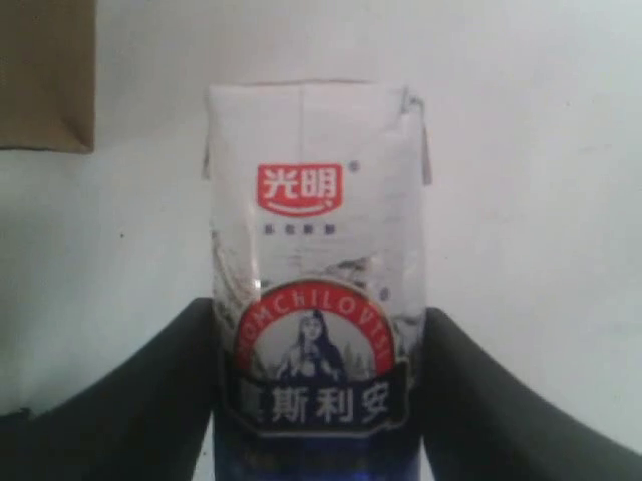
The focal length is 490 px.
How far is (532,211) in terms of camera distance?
141mm

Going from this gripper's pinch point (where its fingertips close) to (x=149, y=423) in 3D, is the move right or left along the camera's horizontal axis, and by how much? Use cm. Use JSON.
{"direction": "left", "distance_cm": 2.5}

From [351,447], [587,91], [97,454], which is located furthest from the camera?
[587,91]

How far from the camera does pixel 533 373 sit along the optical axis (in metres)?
0.144

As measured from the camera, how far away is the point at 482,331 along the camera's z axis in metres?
0.143

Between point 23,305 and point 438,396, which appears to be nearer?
point 438,396

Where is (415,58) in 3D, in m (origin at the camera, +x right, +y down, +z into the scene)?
(0.027, -0.046, 0.141)

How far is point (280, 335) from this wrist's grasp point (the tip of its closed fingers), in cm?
3.3

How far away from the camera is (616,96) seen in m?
0.140

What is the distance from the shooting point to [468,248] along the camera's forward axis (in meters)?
0.141

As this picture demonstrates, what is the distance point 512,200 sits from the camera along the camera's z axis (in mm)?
141

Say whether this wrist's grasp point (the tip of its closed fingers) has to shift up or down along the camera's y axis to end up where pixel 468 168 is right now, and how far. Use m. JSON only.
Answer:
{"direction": "up", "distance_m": 0.046}

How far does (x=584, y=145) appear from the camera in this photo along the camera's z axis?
0.140 meters

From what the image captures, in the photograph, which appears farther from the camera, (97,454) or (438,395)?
(438,395)

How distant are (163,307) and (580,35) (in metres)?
0.143

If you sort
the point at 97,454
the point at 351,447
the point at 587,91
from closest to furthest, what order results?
the point at 97,454 < the point at 351,447 < the point at 587,91

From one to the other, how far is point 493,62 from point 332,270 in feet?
0.287

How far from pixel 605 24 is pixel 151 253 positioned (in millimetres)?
145

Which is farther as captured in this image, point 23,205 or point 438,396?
point 23,205

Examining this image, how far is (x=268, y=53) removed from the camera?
0.143m

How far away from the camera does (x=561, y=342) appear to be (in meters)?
0.143

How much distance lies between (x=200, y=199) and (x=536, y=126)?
0.099 metres

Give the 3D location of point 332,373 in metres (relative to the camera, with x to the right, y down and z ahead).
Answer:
(0.002, 0.028, 0.089)

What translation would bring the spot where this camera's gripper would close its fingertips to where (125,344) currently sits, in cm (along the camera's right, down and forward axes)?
(-5.7, 0.5, 2.7)

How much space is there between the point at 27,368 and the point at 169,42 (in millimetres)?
104

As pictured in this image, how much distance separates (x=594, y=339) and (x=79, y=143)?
0.159 m

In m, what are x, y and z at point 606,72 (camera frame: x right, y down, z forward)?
(0.080, -0.041, 0.140)
